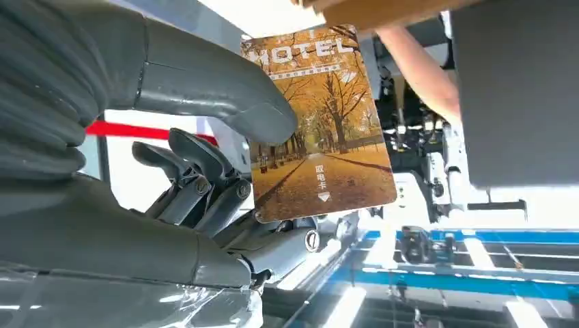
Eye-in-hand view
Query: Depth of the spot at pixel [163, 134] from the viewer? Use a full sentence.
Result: The spot at pixel [163, 134] appears at a camera distance of 112.9 centimetres.
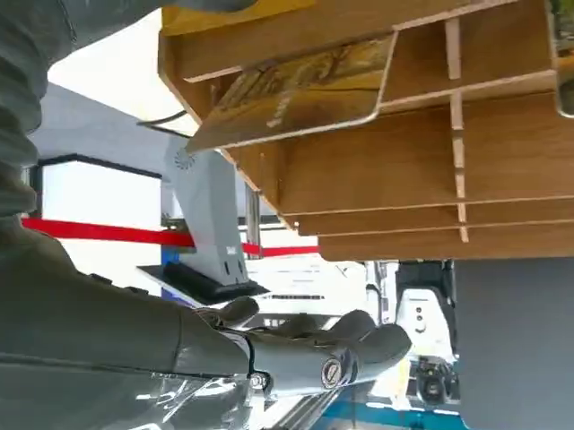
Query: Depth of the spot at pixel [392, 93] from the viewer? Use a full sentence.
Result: The spot at pixel [392, 93] appears at a camera distance of 13.8 centimetres.
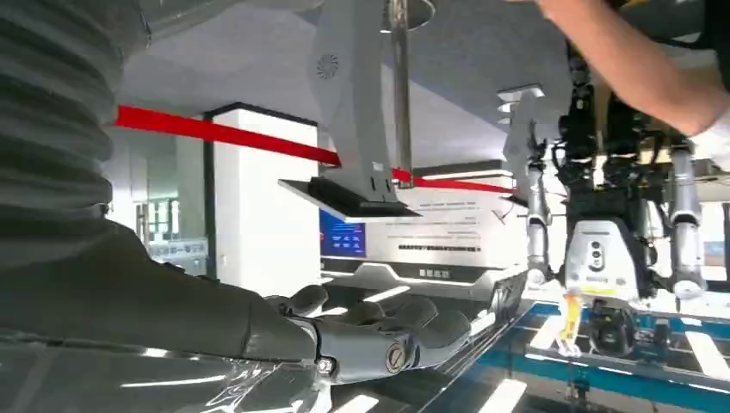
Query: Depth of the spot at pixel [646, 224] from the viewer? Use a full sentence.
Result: The spot at pixel [646, 224] appears at a camera distance of 162.7 centimetres.
